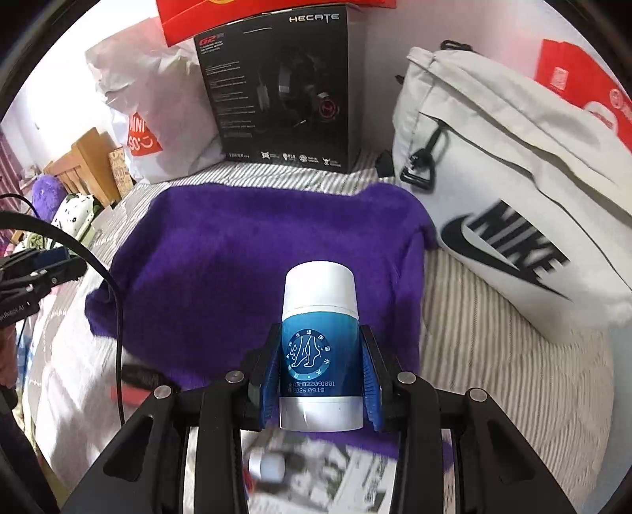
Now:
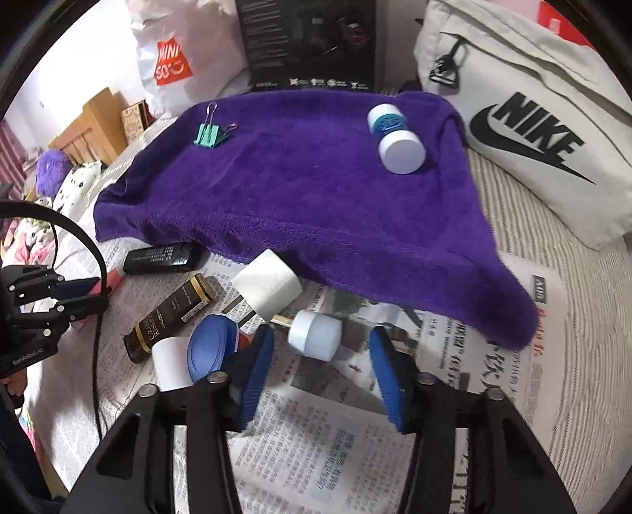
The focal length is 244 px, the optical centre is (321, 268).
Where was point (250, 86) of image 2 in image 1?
[223, 155]
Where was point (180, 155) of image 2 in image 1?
[155, 254]
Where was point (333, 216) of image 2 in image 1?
hidden
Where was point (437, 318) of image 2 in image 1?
[363, 454]
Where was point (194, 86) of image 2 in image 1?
[166, 160]
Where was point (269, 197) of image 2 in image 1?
[232, 335]
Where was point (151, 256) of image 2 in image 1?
[141, 377]
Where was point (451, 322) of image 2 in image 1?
[375, 457]
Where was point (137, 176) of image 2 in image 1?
[119, 277]
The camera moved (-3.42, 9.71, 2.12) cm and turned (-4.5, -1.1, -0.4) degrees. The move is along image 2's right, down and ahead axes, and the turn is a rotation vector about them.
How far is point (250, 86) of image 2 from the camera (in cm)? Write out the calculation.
Same point in image 1: (223, 155)
Lens distortion: too large to triangulate
Depth by eye ≈ 32.7 cm
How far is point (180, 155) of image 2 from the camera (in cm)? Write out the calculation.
Same point in image 1: (155, 254)
Lens distortion: too large to triangulate
Depth by eye ≈ 23.9 cm
